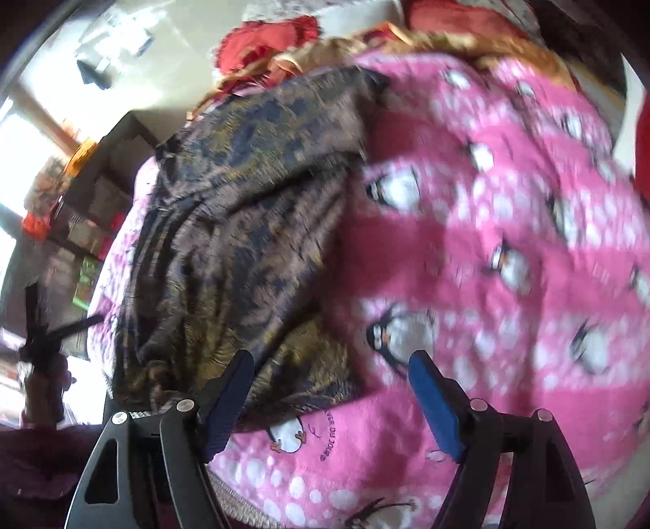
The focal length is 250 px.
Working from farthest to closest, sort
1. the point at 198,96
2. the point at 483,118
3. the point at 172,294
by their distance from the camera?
the point at 198,96, the point at 172,294, the point at 483,118

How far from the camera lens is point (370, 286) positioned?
7.34 inches

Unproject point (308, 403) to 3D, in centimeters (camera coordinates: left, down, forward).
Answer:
(1.3, 8.3, 16.7)

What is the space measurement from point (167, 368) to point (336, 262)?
207 mm

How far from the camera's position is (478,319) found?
0.16m

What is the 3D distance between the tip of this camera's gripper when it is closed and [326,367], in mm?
46

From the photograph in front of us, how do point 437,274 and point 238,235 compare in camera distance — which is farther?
point 238,235

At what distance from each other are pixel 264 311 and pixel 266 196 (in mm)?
128

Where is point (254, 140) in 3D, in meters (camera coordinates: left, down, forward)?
(0.098, -0.198, 0.284)

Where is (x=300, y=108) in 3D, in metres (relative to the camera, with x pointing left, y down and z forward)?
(0.034, -0.228, 0.256)

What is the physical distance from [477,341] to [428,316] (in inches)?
1.68

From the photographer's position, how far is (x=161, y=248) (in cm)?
29.9

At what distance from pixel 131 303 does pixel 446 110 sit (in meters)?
0.48

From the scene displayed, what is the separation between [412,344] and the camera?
16.3 cm

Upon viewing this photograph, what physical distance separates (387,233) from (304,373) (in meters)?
0.13

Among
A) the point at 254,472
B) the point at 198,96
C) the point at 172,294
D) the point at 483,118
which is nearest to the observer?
the point at 254,472

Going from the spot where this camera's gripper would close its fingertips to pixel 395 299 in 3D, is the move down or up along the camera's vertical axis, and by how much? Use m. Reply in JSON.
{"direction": "up", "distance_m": 0.028}

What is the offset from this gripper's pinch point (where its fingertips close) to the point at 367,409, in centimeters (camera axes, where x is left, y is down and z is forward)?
(-2.6, 4.6, 2.5)

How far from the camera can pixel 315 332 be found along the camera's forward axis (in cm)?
18.4

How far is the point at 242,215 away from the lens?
0.885 ft

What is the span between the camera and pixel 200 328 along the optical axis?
231mm

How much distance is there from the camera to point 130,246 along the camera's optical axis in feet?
1.24

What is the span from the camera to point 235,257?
0.25m

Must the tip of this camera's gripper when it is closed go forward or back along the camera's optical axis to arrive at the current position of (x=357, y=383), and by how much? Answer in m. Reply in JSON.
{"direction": "forward", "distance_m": 0.033}

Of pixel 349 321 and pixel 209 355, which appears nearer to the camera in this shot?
pixel 349 321

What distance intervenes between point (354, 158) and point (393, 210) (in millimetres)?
62

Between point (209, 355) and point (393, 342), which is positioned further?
point (209, 355)
